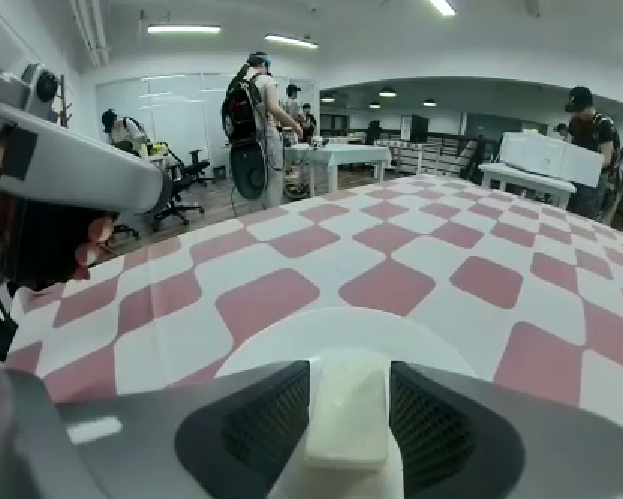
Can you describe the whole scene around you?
You are at a table with a pink and white checked cloth, holding a pale block in your gripper above a white plate. Beyond it is a bright room with white walls and ceiling lights, where several people, some wearing caps and backpacks, stand near other tables. There is also a black office chair on the left side of the room.

So how far away from us is the point at (476, 300) in this picture?
0.17 metres

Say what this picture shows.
A gripper holds a pale block over a white plate on a checked tablecloth, with several people working in the room behind.

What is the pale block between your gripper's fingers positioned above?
A white plate

What distance separates the point at (396, 87) from the plate near (322, 330)?
6.60 metres

Of the plate near (322, 330) and the point at (310, 252), which lies nearer to the camera?
the plate near (322, 330)

Would you say the point at (396, 87) sits under 2 metres away from the camera?
no

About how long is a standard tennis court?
A standard tennis court is about 23.8 metres long.

